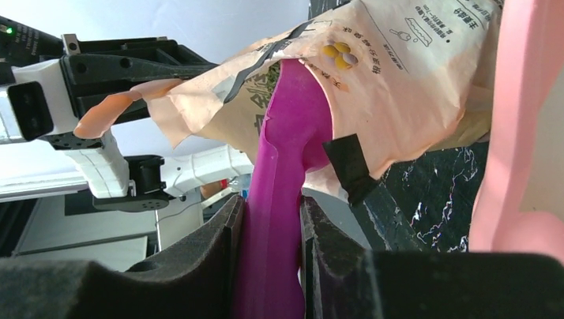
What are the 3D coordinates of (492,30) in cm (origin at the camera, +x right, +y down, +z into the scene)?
(12.1, -7.4, 19.2)

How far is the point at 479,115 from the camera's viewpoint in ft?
0.721

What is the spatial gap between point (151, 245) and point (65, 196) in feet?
7.820

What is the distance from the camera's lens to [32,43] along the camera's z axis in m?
0.316

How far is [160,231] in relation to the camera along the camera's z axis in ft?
3.745

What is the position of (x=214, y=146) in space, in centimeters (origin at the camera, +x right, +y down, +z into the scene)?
(-18.6, -3.6, 95.0)

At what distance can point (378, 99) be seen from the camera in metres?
0.171

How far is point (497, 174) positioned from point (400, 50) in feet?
0.290

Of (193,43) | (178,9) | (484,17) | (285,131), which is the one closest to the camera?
(285,131)

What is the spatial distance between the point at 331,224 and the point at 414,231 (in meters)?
0.368

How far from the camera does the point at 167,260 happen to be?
77 millimetres

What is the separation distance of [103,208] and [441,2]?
591 mm

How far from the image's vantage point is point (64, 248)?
319.2 centimetres

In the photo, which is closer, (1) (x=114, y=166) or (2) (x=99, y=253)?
(1) (x=114, y=166)

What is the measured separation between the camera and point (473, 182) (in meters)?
0.319

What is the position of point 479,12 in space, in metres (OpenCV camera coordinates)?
(0.113, -0.084, 0.191)

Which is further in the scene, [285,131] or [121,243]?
[121,243]

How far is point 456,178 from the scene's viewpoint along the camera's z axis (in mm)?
341

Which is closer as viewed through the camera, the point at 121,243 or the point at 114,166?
the point at 114,166

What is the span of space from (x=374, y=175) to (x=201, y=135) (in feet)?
0.324

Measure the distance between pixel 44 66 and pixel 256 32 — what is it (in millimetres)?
578

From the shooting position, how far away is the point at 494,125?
146mm

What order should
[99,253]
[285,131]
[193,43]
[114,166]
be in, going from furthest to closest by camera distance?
[99,253], [193,43], [114,166], [285,131]
